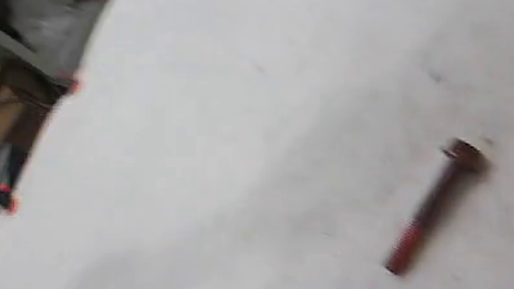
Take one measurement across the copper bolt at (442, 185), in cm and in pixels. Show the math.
Physical size ≈ 5.6 cm
Edge pixels: (387, 259), (472, 146)
Size in pixels = √((472 - 387)² + (259 - 146)²) = 141 px
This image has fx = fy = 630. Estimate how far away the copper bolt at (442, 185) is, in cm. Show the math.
Depth = focal length · physical size / size in pixels = 630 · 5.6 / 141 = 25.0 cm
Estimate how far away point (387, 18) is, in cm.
29.9
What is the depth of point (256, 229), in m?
0.310
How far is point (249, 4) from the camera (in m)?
0.356
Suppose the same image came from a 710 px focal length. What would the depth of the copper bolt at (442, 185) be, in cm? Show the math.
Depth = focal length · physical size / size in pixels = 710 · 5.6 / 141 = 28.2 cm
